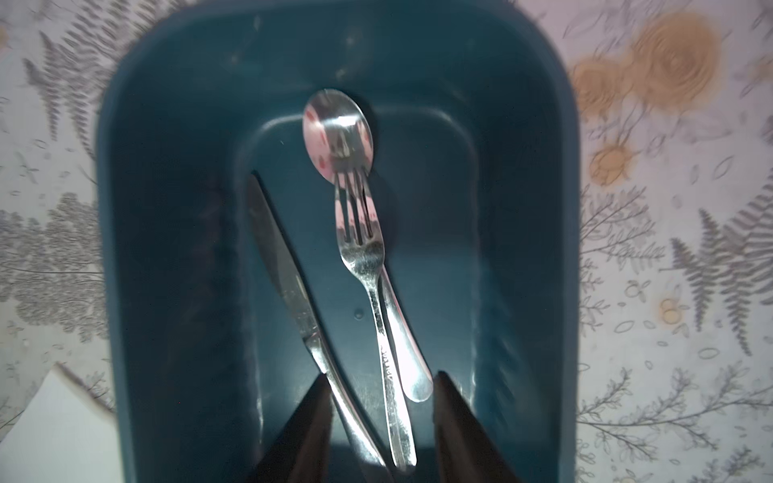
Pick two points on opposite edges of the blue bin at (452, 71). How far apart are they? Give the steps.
Real size ≈ 16.3 cm
Opposite edges: (103, 241), (577, 241)
Apparent size = 577 - 103 = 474 px
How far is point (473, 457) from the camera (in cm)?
6.0
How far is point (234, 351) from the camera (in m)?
0.156
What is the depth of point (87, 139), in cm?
16.7
